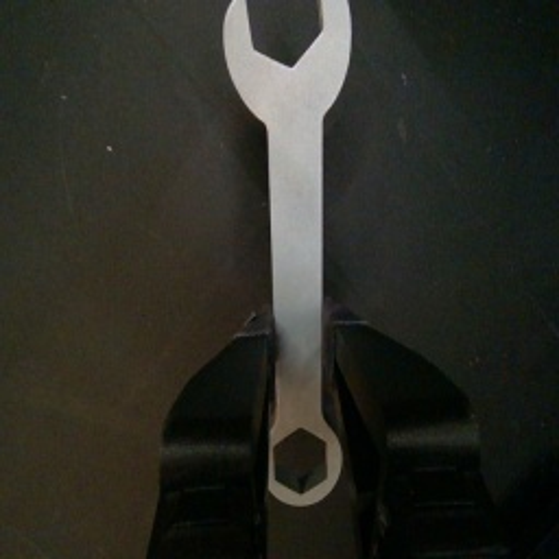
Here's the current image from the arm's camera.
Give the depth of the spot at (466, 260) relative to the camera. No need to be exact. ~14 centimeters
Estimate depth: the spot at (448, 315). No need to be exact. ~14 centimeters
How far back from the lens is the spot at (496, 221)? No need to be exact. ~14 centimeters
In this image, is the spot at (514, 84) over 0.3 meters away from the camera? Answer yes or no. no
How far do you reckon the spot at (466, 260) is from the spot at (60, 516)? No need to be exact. ~19 centimeters
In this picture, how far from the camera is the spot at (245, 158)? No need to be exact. ~13 centimeters
